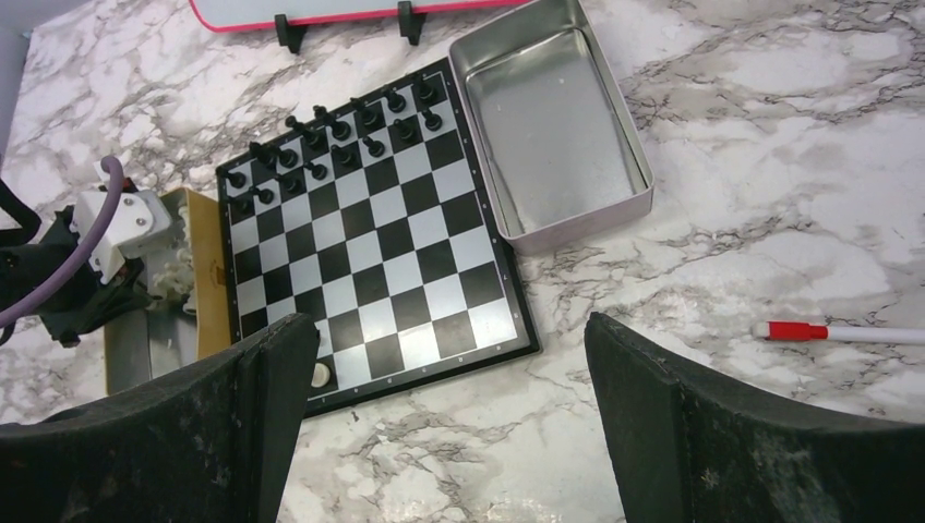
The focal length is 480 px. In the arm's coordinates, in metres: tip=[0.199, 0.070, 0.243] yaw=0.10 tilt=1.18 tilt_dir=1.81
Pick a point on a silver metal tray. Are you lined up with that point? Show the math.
Silver metal tray: at (566, 173)
Going straight down, the gripper lands at: (560, 370)
Offset right in the picture ≈ 0.016 m
Offset up in the picture ≈ 0.156 m
Picture right, in the arm's axes = (cos(yaw), sin(yaw)) = (cos(0.10), sin(0.10)) = (0.995, 0.100)
Picture up, in the arm's axes = (-sin(yaw), cos(yaw)) = (-0.100, 0.995)
Move = offset right · picture right + offset up · picture up = 0.016 · (0.995, 0.100) + 0.156 · (-0.100, 0.995) = (0.000, 0.157) m
Goal = tip + move = (0.199, 0.070) + (0.000, 0.157) = (0.199, 0.227) m
Length of the move = √(0.000² + 0.157²) = 0.157 m
Lined up (within 0.02 m)? 0.157 ≥ 0.02, so no
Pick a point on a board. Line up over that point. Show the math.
Board: at (371, 250)
Going straight down, the gripper lands at: (560, 370)
Offset right in the picture ≈ -0.155 m
Offset up in the picture ≈ 0.106 m
Picture right, in the arm's axes = (cos(yaw), sin(yaw)) = (cos(0.10), sin(0.10)) = (0.995, 0.100)
Picture up, in the arm's axes = (-sin(yaw), cos(yaw)) = (-0.100, 0.995)
Move = offset right · picture right + offset up · picture up = -0.155 · (0.995, 0.100) + 0.106 · (-0.100, 0.995) = (-0.165, 0.090) m
Goal = tip + move = (0.199, 0.070) + (-0.165, 0.090) = (0.034, 0.160) m
Length of the move = √((-0.165)² + 0.090²) = 0.188 m
Lined up before the move (within 0.02 m)? 0.188 ≥ 0.02, so no
